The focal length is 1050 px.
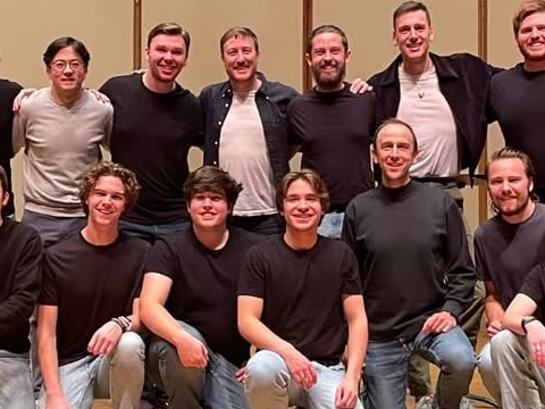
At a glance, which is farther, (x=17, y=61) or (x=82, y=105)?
(x=17, y=61)

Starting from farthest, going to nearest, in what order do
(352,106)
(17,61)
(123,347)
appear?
(17,61) > (352,106) > (123,347)

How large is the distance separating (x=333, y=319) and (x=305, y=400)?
0.91 feet

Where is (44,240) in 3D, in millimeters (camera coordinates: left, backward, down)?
(860, -3934, 135)

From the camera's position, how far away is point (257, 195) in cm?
398

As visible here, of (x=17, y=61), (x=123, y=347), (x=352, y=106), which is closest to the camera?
(x=123, y=347)

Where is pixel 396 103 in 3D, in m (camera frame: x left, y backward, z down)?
(-0.48, -4.06, -0.39)

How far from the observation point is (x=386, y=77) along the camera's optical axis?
162 inches

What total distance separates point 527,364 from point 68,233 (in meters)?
1.72

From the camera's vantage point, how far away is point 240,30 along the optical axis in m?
3.96

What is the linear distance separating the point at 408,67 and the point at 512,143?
492 millimetres

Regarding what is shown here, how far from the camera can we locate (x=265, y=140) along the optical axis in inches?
157

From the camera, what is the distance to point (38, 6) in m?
6.03

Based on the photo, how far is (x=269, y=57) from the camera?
20.6ft

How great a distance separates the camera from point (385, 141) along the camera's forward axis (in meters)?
3.64

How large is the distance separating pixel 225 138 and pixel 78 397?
1140 millimetres

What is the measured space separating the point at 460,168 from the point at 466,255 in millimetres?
492

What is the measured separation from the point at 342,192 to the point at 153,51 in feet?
2.91

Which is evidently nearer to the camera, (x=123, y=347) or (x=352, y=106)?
(x=123, y=347)

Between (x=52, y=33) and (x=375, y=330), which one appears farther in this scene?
(x=52, y=33)

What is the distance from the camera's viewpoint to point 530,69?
403 cm

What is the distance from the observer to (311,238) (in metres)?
3.44

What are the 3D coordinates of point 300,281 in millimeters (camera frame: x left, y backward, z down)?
(-89, -3405, 247)
